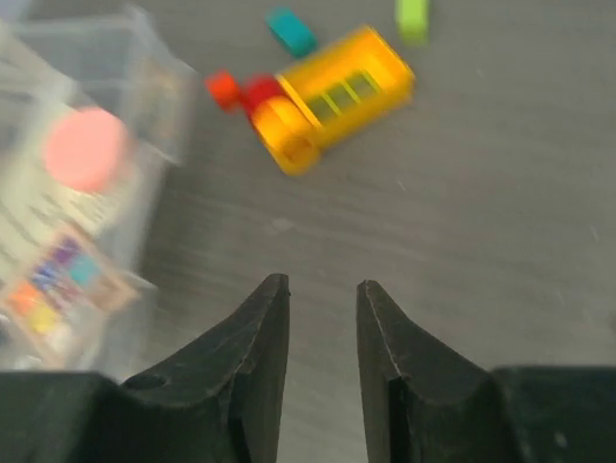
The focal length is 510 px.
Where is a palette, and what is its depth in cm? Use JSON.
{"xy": [58, 302], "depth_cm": 30.6}
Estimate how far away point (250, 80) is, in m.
0.509
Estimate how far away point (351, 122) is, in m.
0.448
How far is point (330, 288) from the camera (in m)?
0.423
